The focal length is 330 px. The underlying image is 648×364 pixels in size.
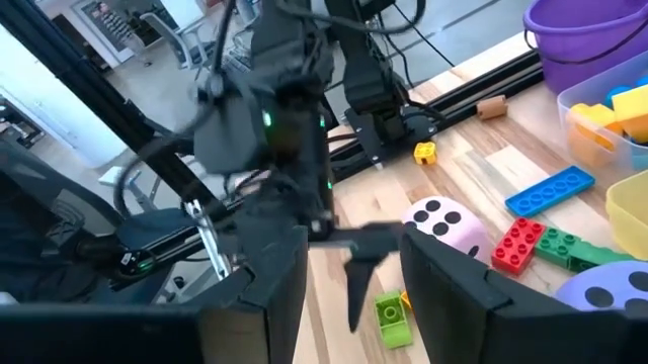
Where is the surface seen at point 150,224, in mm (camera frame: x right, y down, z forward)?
(-740, 174, 1386)

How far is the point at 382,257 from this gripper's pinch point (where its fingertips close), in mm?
173

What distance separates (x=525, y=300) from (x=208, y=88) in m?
0.241

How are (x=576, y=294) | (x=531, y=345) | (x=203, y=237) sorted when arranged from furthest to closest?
1. (x=203, y=237)
2. (x=576, y=294)
3. (x=531, y=345)

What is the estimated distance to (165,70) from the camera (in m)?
4.001

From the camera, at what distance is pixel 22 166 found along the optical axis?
1.281 metres

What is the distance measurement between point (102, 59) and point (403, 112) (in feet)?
16.956

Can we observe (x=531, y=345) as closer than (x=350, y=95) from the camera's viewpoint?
Yes

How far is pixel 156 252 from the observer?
67.3 cm

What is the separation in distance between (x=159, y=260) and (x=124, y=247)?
0.270 ft

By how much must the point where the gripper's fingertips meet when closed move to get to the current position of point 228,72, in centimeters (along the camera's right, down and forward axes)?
(-8.2, -10.0, 13.1)

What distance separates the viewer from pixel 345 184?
23.56 inches

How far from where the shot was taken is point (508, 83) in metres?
0.574

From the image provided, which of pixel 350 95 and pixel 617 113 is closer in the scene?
pixel 617 113

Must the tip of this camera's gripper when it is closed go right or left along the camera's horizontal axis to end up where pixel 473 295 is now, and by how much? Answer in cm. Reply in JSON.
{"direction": "right", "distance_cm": 1.8}

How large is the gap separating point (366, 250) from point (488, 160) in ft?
1.061

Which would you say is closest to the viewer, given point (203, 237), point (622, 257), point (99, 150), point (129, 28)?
point (622, 257)

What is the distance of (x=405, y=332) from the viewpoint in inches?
13.90

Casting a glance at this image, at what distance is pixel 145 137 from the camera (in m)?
0.486

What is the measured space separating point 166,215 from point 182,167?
967 millimetres

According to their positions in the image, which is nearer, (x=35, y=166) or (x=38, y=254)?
(x=38, y=254)

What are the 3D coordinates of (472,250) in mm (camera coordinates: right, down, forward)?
(160, 72, 357)

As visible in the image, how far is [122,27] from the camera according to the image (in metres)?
4.126

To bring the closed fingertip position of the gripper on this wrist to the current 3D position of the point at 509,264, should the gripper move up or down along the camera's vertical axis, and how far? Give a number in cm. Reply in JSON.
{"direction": "down", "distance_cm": 7.0}

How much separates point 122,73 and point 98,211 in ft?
13.563

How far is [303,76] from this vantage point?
272 mm

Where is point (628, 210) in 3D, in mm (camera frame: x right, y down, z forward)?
(314, 28, 339)
